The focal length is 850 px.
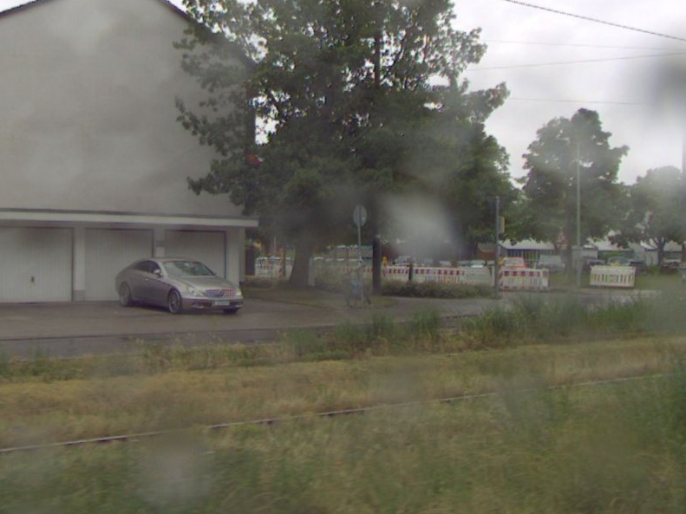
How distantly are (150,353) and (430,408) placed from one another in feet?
15.1

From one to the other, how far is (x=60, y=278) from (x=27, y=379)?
51.1 ft

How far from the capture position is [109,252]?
25.4 m

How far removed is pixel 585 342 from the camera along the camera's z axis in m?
15.1

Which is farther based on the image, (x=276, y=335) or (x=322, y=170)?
(x=322, y=170)

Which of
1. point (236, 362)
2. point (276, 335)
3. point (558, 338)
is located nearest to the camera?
point (236, 362)

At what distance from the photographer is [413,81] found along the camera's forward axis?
3392 centimetres

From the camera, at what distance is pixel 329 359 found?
12093 mm

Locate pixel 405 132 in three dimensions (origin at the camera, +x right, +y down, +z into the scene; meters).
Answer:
(1.81, -3.67, 26.79)

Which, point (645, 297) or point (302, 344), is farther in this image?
point (645, 297)

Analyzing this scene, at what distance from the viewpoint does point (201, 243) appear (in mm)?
27505

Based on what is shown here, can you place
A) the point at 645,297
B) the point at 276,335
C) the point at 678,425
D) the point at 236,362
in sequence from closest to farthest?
the point at 678,425
the point at 236,362
the point at 276,335
the point at 645,297

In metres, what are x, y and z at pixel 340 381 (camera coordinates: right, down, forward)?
(-0.06, 1.36, 9.85)

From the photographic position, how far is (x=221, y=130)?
3458 centimetres

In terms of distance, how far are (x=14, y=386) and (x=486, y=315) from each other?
31.1ft

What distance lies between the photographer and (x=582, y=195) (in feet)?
156

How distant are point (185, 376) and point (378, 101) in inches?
772

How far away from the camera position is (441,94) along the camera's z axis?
2944 cm

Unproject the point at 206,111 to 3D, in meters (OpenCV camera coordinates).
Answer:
(-5.54, -5.70, 34.17)

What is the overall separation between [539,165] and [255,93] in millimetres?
20421

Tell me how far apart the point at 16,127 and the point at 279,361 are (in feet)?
69.4

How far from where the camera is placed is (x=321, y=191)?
2558 cm

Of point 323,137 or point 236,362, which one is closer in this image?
point 236,362
